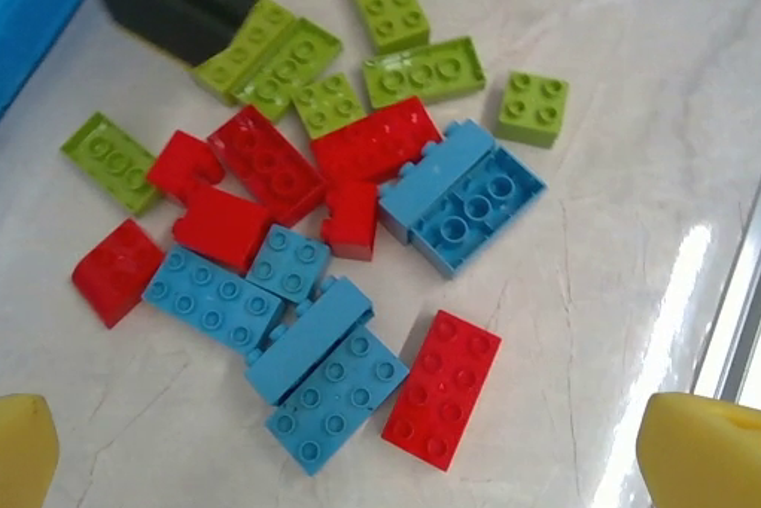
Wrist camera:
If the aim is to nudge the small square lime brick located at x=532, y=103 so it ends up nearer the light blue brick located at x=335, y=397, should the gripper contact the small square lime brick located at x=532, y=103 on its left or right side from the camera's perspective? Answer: right
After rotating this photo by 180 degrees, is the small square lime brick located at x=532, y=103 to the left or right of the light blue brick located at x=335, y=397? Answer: left
